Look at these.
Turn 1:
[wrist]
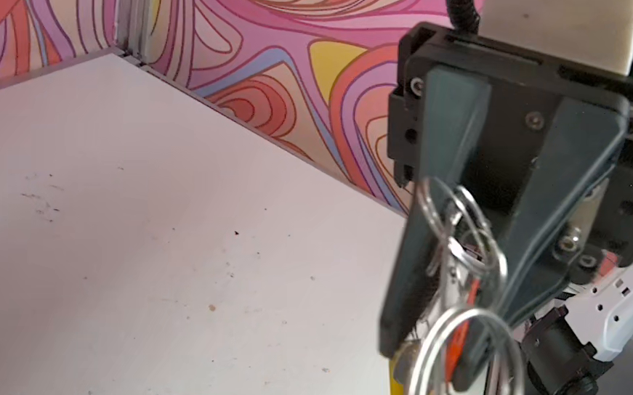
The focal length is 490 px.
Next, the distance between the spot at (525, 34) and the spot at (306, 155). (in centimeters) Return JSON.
{"result_cm": 75.6}
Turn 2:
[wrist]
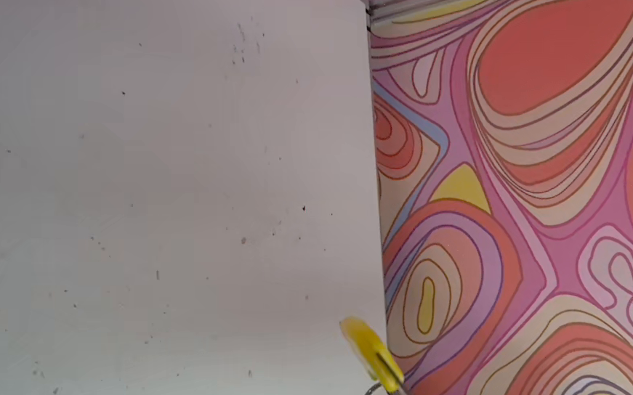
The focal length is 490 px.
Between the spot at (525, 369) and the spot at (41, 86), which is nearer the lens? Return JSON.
{"result": "spot at (41, 86)"}
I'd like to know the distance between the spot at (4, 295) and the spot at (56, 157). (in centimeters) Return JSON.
{"result_cm": 10.2}
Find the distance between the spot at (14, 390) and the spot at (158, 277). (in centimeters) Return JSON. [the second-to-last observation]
{"result_cm": 15.4}
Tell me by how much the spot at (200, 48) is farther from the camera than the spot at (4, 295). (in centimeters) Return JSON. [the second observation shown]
{"result_cm": 17.1}
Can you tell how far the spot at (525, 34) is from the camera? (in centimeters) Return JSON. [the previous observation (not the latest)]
{"result_cm": 15.0}
